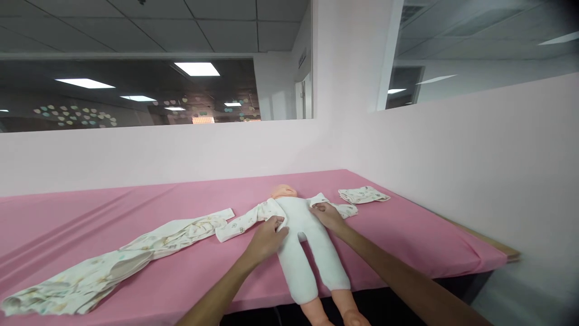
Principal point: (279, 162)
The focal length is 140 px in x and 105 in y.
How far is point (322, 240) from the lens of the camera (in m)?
0.35

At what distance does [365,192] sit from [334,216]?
0.35 meters

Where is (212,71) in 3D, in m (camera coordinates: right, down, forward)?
(-1.058, -1.902, 2.265)

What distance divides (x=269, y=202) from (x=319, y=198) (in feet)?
0.57

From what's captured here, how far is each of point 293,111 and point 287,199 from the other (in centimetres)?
194.6

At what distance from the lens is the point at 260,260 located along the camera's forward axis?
0.27 metres

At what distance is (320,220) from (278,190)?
23.6 cm

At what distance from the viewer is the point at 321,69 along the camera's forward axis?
0.81 metres

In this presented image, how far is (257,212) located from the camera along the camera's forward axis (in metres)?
0.49

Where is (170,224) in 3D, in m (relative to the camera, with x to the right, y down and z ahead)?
(-0.367, 0.275, 0.483)

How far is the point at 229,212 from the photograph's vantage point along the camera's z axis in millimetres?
584

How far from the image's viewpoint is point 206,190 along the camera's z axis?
864 mm

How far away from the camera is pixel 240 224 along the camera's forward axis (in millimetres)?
466

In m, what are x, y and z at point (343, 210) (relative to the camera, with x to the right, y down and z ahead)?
(0.227, 0.227, 0.513)

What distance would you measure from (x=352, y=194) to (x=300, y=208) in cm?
29.7

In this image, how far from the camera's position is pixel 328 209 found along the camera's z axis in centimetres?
42.4

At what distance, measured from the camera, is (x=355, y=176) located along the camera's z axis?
3.011ft
